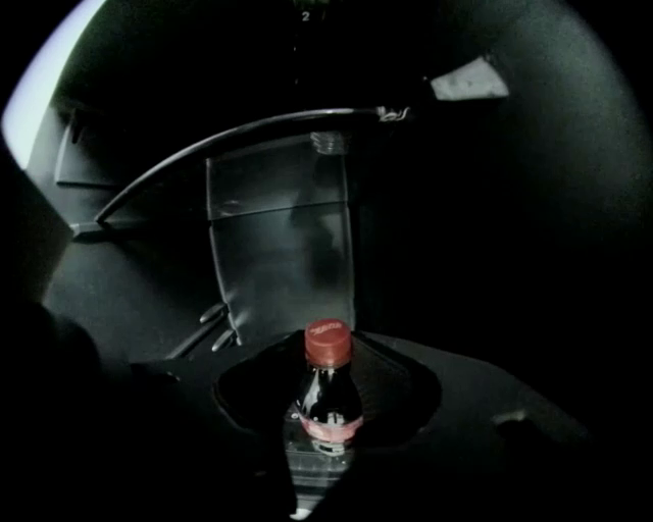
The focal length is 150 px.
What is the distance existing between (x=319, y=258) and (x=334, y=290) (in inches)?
2.56

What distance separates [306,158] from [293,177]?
4.2 centimetres

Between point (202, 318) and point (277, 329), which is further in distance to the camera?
point (277, 329)

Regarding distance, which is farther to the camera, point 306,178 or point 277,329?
point 277,329

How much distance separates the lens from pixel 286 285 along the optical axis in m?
0.28

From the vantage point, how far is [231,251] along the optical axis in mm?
267

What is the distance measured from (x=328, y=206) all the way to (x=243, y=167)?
176 millimetres

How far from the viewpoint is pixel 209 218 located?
254 millimetres

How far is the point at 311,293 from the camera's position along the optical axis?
28.2cm

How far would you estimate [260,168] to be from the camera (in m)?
0.24

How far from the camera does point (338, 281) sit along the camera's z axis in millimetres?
280

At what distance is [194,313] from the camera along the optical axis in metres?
0.21

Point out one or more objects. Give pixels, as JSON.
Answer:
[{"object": "bottle", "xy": [330, 393]}]

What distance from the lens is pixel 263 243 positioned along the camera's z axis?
0.27m

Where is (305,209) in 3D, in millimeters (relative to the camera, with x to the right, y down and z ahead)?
(-38, -85, 257)

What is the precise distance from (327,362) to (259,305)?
0.25 m

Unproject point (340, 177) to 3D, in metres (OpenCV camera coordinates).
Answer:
(0.021, -0.139, 0.246)
